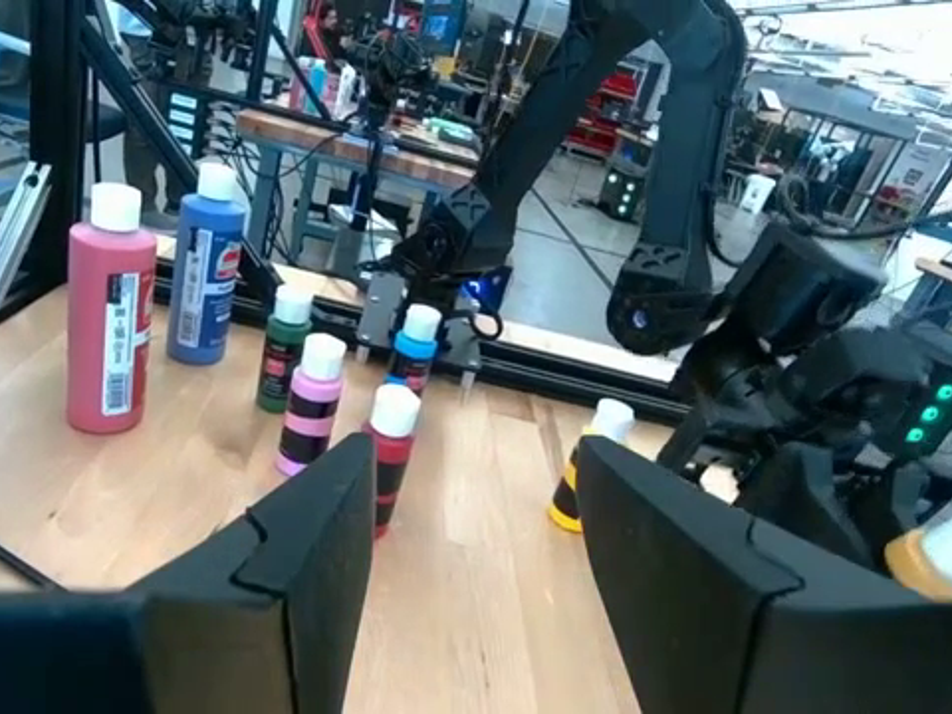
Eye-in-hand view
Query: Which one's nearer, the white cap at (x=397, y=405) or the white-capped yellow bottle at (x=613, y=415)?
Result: The white cap.
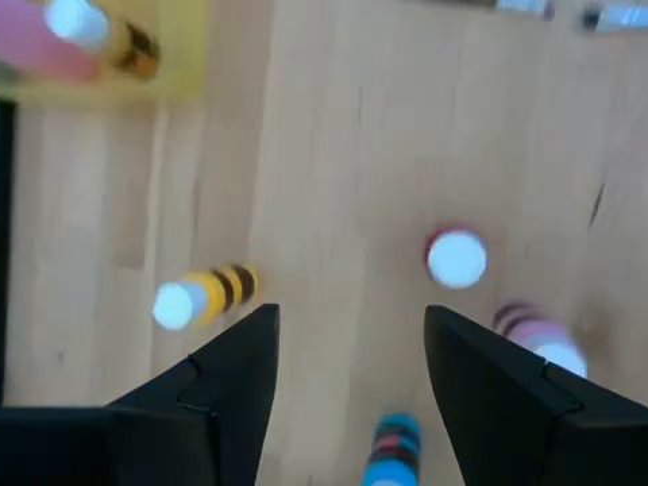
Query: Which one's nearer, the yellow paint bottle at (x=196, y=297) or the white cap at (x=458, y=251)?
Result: The white cap.
